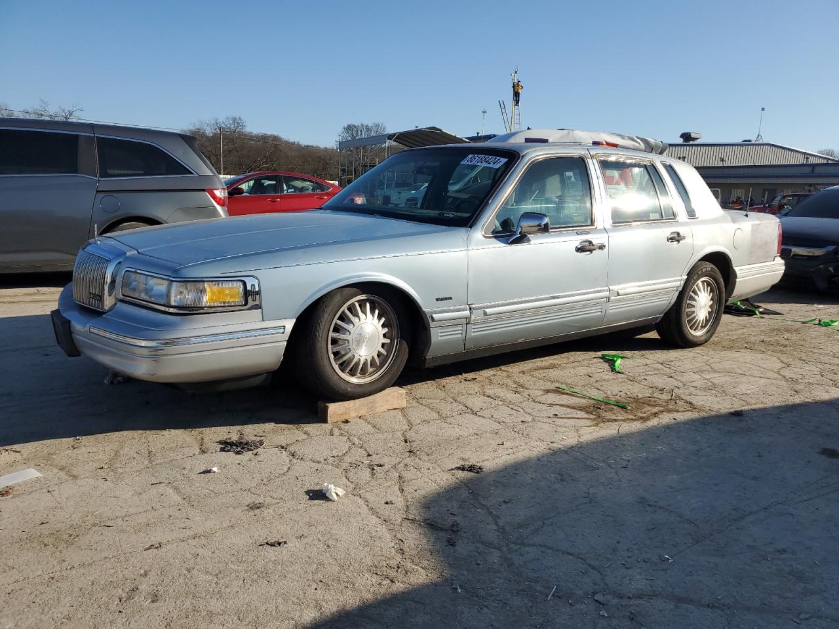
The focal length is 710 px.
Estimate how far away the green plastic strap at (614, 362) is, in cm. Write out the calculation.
Edges: (600, 357), (629, 357)
Physical size ≈ 22.3 cm
Apparent size = 629 - 600 = 29 px
Depth = focal length * physical size / apparent size = 710 * 22.3 / 29 = 546.0 cm
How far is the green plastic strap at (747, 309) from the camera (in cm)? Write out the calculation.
Edges: (727, 307), (763, 308)
Physical size ≈ 39.3 cm
Apparent size = sqrt((763 - 727)^2 + (308 - 307)^2) = 36 px
Depth = focal length * physical size / apparent size = 710 * 39.3 / 36 = 775.1 cm
